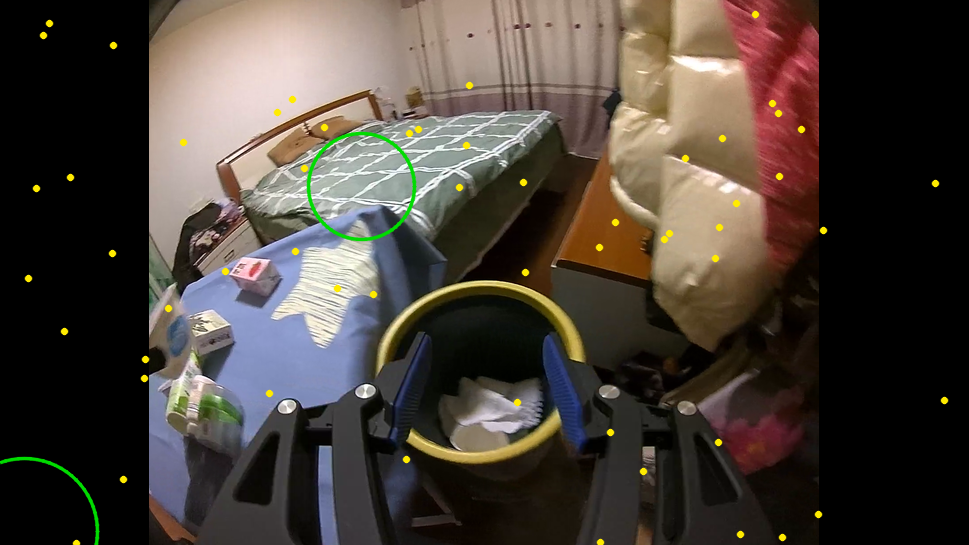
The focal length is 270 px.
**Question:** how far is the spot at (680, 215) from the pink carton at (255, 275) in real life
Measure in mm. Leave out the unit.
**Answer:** 535

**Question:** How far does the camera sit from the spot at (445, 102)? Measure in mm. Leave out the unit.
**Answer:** 2817

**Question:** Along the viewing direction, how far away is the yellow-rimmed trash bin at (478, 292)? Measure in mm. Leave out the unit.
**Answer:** 369

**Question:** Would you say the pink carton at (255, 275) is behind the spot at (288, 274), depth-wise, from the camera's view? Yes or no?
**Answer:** no

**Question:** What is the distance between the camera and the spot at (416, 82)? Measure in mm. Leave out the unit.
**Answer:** 2789

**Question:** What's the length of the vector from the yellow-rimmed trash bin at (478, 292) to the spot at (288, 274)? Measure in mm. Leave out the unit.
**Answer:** 321

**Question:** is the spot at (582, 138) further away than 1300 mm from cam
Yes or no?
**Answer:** yes

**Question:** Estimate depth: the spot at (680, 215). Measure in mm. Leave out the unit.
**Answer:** 158

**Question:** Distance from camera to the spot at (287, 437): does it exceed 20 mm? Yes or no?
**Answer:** yes

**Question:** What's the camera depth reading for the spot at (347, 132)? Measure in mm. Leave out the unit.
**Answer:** 2102

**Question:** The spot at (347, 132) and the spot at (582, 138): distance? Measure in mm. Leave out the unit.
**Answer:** 2287

